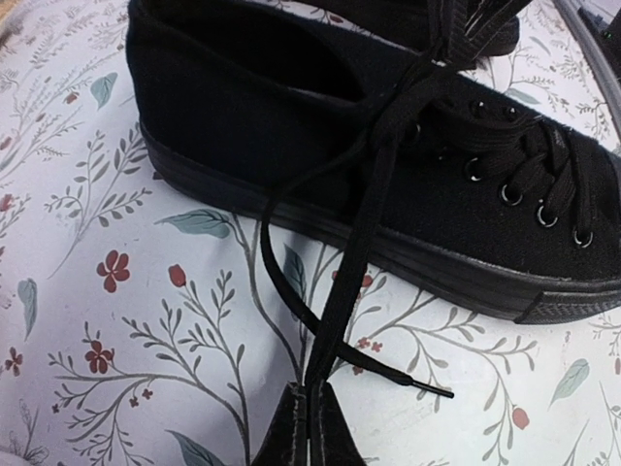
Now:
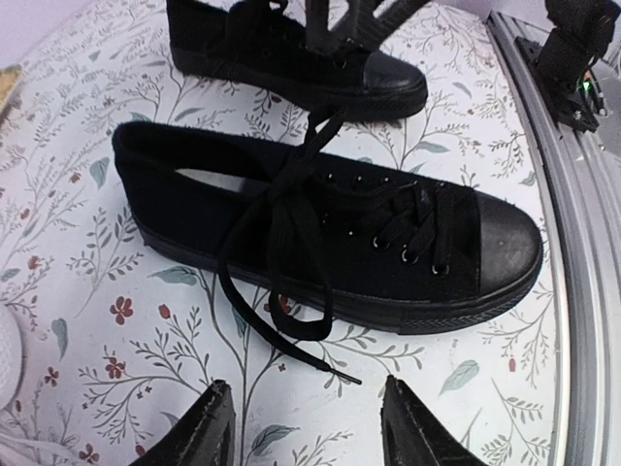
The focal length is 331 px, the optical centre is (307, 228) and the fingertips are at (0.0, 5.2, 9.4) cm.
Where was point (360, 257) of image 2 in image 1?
[485, 212]
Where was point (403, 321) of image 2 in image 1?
[534, 306]
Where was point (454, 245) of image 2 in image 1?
[598, 205]
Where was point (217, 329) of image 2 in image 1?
[260, 307]
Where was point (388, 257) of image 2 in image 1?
[521, 215]
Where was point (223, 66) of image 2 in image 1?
out of view
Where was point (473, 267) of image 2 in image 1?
[616, 236]
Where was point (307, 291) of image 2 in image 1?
[411, 253]
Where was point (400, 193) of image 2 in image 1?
[533, 130]
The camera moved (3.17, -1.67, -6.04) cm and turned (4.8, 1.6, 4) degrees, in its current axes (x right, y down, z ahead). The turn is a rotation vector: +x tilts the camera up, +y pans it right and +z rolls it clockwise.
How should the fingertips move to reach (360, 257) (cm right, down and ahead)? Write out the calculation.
Match in image 1: (485, 212)
Lens distortion: too large to triangulate
Depth by eye ~ 16.2 cm
Right of the camera = (x - centre x) * depth / focal length = (360 - 307) * 16.2 / 331 = 2.6 cm
Down from the camera = (y - centre y) * depth / focal length = (257 - 228) * 16.2 / 331 = 1.4 cm
From the fingertips = (right, down, depth) - fingertips = (2.6, 1.4, 16.2) - (0.0, 5.2, 9.4) = (2.6, -3.8, 6.8) cm
Between the fingers? no
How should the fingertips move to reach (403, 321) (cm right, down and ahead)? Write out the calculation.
Match in image 1: (534, 306)
Lens distortion: too large to triangulate
Depth by eye ~ 15.6 cm
Right of the camera ~ 4.8 cm
Down from the camera ~ 4.7 cm
From the fingertips = (right, down, depth) - fingertips = (4.8, 4.7, 15.6) - (0.0, 5.2, 9.4) = (4.8, -0.5, 6.2) cm
Between the fingers? no
